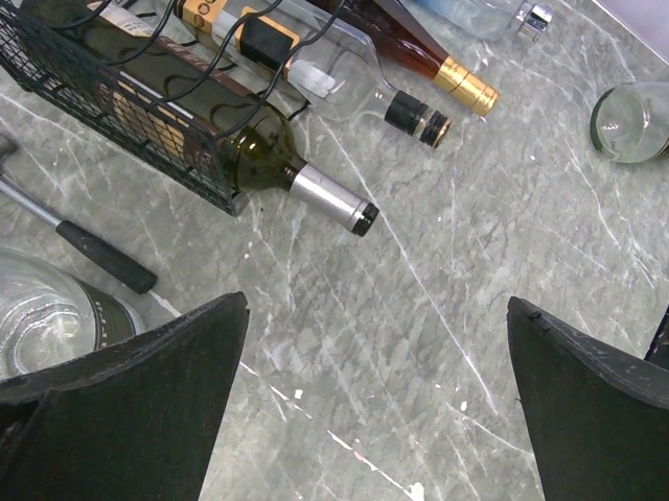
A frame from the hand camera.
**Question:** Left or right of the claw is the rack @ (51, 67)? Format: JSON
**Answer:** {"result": "left"}

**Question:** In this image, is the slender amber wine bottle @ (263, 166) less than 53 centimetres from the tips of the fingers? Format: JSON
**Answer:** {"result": true}

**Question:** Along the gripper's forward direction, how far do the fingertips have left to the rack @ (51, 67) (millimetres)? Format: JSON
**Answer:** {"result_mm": 229}

